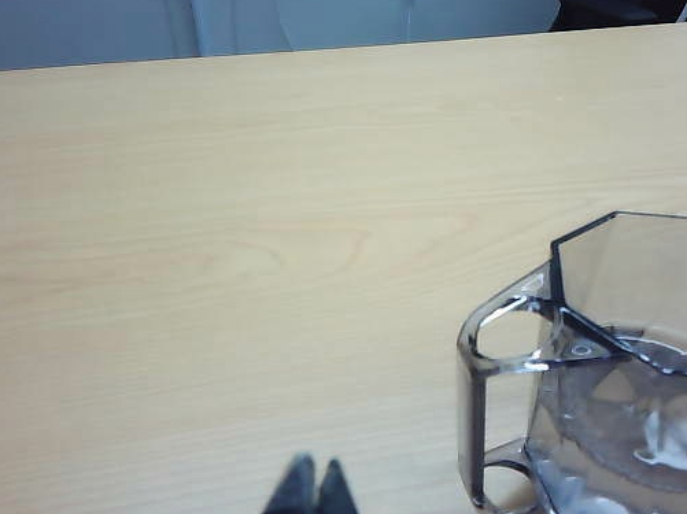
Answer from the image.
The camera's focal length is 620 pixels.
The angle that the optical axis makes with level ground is 36 deg.
